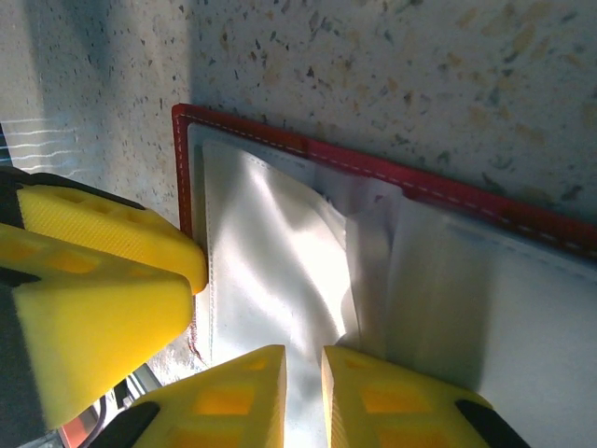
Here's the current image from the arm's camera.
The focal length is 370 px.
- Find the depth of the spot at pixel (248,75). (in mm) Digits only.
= 93
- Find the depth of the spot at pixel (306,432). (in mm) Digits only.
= 117
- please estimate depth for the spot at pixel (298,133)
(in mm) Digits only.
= 86
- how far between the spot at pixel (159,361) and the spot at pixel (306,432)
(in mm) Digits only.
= 147
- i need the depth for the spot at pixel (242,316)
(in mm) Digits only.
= 122
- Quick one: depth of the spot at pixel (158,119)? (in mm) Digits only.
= 137
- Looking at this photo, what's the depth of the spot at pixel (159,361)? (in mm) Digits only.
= 231
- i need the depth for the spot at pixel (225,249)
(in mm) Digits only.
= 117
